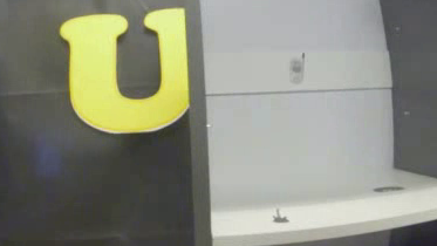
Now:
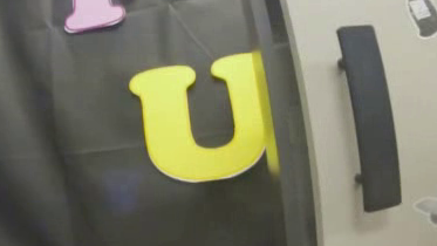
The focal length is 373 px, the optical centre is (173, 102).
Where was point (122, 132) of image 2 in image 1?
[46, 77]
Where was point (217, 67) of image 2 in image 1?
[150, 19]
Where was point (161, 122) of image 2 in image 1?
[87, 69]
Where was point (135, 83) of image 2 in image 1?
[65, 29]
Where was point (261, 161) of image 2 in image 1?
[185, 116]
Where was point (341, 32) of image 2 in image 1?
moved
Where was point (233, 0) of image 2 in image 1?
out of view
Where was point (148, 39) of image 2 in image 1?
out of view
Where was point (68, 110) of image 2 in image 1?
out of view
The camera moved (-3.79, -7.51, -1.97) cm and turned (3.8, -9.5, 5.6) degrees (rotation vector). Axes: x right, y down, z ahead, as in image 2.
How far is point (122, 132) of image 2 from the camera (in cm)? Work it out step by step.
In image 1: (46, 77)
Lens distortion: too large to triangulate
Depth by eye ≈ 97.8 cm
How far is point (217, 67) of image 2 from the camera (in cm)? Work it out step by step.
In image 1: (150, 19)
Lens distortion: too large to triangulate
Depth by eye ≈ 95.5 cm
